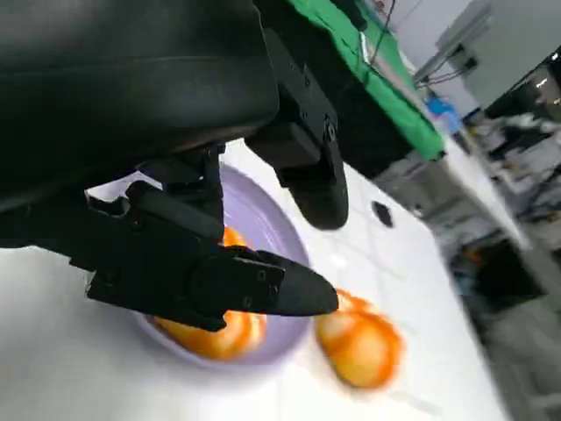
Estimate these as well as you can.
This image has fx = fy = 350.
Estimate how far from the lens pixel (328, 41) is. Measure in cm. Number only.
74.6
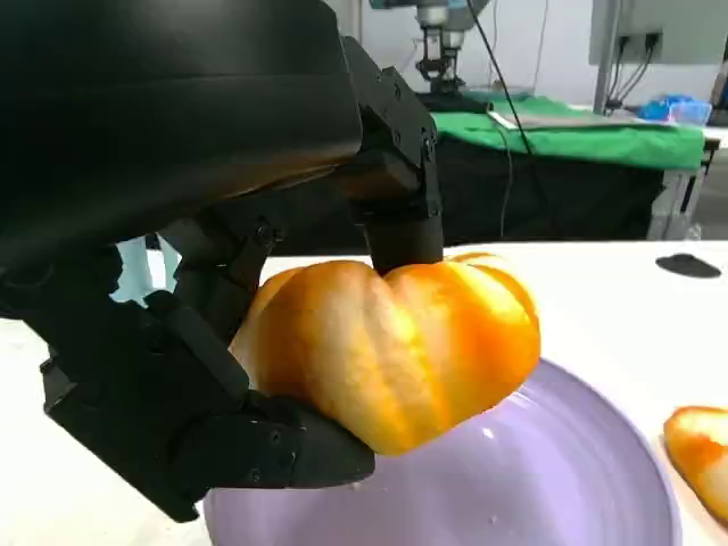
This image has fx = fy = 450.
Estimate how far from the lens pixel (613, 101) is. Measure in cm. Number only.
130.0
